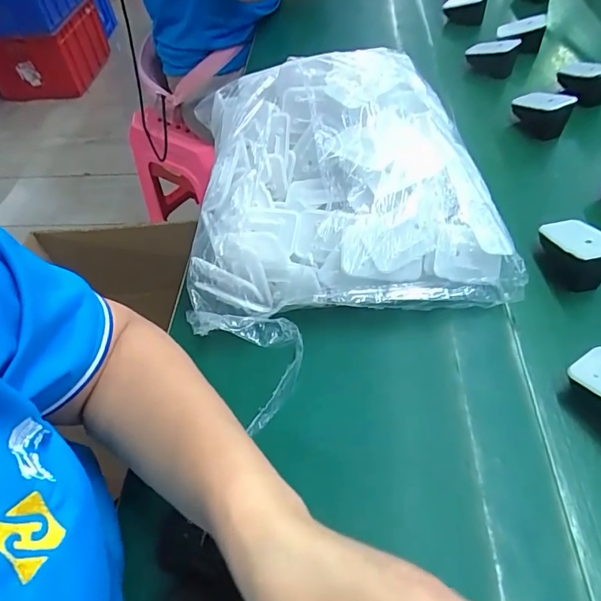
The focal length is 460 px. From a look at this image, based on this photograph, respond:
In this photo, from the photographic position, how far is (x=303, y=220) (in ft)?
1.287

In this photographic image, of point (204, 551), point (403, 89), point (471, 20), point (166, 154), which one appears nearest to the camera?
point (204, 551)

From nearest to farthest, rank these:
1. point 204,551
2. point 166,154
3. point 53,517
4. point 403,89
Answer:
point 53,517 < point 204,551 < point 403,89 < point 166,154

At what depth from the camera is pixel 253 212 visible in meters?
0.413

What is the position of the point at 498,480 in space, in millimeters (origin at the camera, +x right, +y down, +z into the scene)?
(132, 120, 311)

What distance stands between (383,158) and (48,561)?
0.345 metres

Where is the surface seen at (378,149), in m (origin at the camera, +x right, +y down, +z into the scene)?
(0.067, -0.129, 0.395)

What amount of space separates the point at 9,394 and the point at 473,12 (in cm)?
93.5

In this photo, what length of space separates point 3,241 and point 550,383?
1.277 ft

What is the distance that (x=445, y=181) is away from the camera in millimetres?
390

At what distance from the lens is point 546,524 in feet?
0.954

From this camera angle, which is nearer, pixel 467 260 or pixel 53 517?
pixel 53 517

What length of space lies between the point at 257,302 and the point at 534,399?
23.5 cm

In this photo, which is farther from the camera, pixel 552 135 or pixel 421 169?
pixel 552 135

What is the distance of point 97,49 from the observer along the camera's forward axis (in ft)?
7.361

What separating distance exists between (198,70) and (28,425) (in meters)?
0.843

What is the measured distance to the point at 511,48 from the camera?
0.671 metres

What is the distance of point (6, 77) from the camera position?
2130 millimetres

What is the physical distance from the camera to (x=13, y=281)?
0.748ft

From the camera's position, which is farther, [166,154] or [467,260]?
[166,154]

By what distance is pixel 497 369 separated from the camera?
0.369 metres

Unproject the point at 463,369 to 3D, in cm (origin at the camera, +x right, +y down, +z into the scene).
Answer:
(12.8, 5.4, 36.6)

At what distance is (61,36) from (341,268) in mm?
2336
